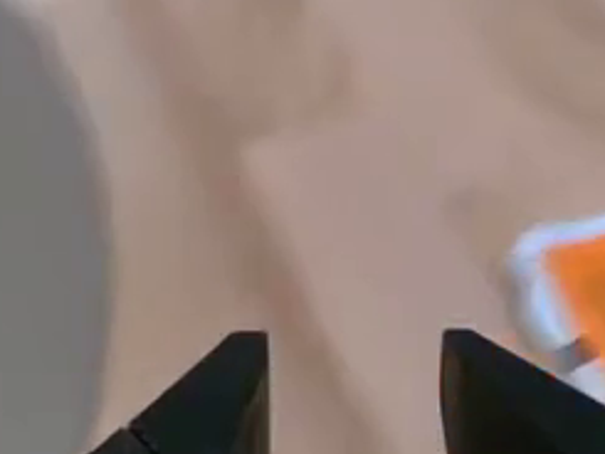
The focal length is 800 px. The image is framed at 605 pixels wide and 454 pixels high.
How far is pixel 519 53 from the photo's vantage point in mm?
264

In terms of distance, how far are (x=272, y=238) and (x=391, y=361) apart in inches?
1.78

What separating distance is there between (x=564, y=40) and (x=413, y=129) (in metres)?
0.071

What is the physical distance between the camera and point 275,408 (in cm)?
18.5

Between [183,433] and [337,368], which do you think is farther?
[337,368]

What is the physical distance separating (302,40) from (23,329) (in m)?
0.127

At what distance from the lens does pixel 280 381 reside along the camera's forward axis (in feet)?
0.620

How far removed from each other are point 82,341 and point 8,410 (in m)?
0.023

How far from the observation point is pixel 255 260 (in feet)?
0.681

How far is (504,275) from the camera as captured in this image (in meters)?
0.212

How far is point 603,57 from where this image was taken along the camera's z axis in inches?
10.50

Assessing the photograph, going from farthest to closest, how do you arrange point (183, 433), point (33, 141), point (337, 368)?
point (33, 141)
point (337, 368)
point (183, 433)

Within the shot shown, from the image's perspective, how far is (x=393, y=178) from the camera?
0.228m

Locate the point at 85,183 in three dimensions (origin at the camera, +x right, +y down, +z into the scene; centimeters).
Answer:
(-5.9, -1.2, 21.4)

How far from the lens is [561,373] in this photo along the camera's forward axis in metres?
0.195

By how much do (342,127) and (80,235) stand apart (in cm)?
8.2

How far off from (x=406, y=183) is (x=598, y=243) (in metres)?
0.055

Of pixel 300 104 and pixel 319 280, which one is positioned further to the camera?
pixel 300 104

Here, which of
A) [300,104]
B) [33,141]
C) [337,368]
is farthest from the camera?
[300,104]

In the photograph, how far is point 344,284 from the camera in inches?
8.11

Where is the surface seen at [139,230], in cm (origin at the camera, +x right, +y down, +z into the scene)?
(-4.3, 0.1, 20.9)

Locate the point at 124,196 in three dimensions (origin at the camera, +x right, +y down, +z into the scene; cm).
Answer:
(-4.8, -0.8, 21.4)
